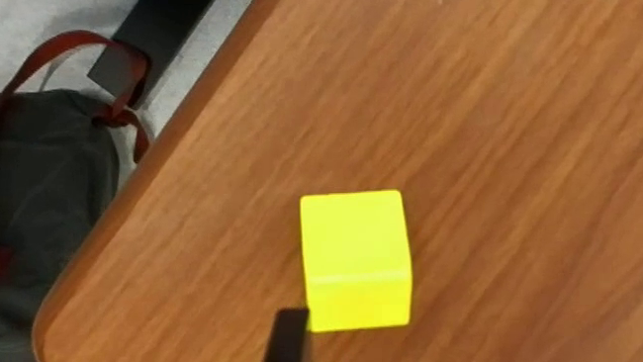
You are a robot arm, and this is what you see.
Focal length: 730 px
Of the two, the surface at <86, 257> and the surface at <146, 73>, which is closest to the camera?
The surface at <86, 257>.
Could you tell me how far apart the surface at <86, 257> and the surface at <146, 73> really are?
~649 mm.
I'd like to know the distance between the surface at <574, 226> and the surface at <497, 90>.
~47 mm.
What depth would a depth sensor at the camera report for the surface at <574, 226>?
~214 mm.
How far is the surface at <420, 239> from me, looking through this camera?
~216 mm.
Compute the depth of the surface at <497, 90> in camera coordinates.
~211 mm.
